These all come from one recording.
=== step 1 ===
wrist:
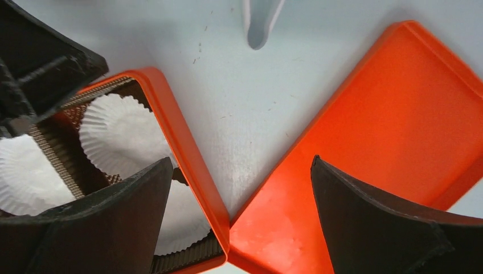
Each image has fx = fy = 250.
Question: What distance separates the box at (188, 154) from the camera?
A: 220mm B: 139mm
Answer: A

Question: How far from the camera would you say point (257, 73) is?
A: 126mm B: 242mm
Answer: B

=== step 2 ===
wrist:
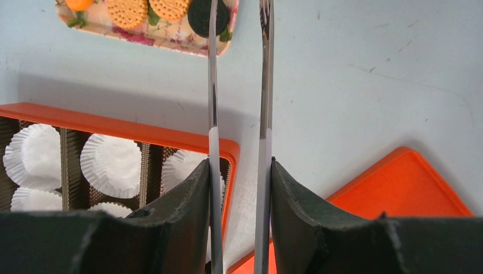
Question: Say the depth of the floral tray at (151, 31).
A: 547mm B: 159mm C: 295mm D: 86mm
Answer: C

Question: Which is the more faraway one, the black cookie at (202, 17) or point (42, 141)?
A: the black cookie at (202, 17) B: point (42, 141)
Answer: B

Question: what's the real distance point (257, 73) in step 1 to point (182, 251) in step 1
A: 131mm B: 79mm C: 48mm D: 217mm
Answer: D

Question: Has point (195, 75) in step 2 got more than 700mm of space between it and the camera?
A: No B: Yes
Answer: A

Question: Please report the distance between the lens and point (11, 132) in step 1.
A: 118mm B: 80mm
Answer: A

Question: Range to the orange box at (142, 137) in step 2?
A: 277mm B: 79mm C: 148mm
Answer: A

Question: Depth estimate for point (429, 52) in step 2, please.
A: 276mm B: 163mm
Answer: A

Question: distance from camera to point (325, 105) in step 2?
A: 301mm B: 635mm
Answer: A

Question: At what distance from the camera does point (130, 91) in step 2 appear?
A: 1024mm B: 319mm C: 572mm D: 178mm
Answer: B

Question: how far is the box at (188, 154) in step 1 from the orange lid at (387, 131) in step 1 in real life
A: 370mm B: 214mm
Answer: B

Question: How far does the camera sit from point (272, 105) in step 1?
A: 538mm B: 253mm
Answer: B

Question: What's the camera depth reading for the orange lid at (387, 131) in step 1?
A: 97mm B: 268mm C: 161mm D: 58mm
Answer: B

